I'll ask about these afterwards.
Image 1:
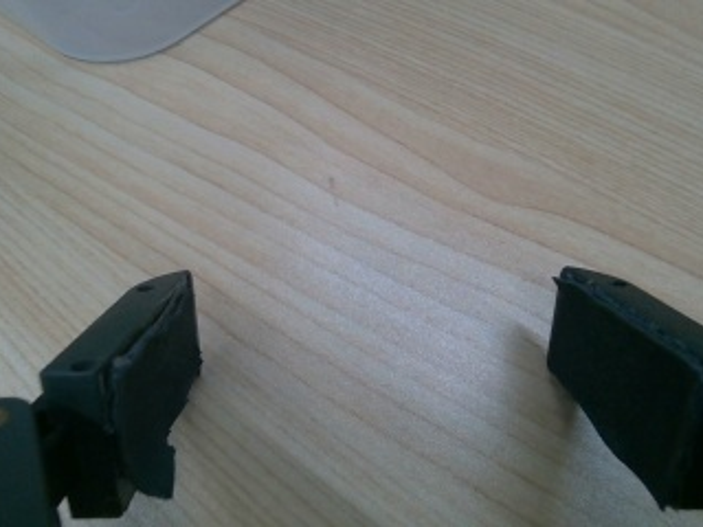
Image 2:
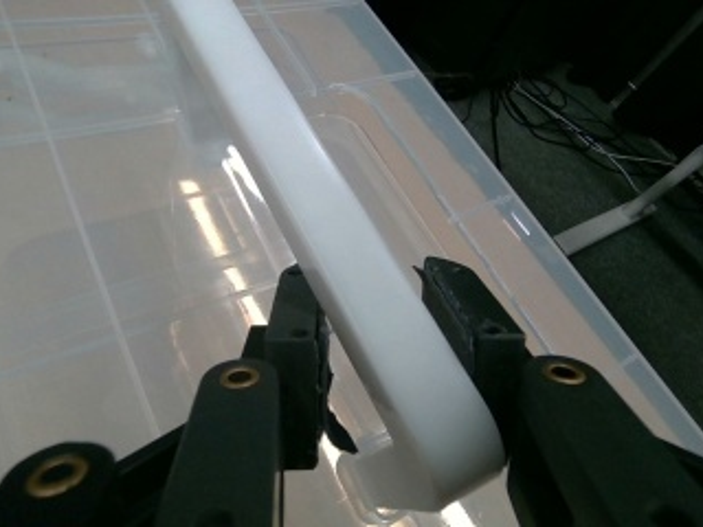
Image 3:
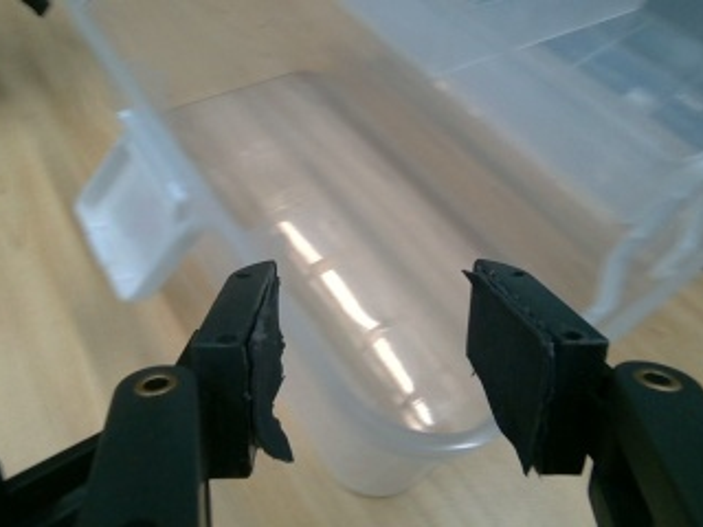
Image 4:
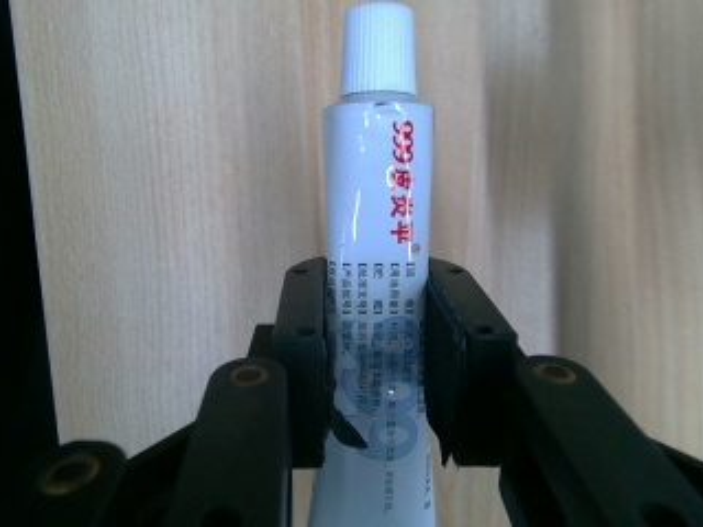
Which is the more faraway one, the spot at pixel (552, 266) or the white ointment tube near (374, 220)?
the spot at pixel (552, 266)
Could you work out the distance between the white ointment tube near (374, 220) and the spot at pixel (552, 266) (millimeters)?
85 mm
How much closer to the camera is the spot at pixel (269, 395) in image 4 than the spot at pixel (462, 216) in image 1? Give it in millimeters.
58 mm
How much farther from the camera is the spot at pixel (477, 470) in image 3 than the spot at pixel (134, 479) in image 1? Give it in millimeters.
165 mm
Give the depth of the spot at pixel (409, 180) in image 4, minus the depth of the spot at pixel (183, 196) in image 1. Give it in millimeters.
-35 mm
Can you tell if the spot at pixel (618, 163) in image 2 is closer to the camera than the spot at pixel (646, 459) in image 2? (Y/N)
N
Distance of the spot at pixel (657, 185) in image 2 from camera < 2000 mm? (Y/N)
Y
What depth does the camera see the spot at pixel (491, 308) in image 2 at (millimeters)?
89 mm
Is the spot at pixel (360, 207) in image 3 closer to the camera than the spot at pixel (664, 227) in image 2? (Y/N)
Y
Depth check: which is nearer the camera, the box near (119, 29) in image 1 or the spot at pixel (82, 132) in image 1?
the spot at pixel (82, 132) in image 1
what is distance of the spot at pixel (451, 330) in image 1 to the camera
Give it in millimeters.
108 mm
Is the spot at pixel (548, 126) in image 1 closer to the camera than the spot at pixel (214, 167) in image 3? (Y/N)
Y
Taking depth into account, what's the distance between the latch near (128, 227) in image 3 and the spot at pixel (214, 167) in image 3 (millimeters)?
128 mm
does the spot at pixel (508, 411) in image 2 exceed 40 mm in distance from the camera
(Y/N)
Y
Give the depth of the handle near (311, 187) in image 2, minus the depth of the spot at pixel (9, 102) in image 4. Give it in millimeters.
-42 mm
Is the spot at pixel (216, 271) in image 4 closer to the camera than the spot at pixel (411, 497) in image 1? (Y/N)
N
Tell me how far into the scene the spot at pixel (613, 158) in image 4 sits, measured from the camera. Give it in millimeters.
149 mm
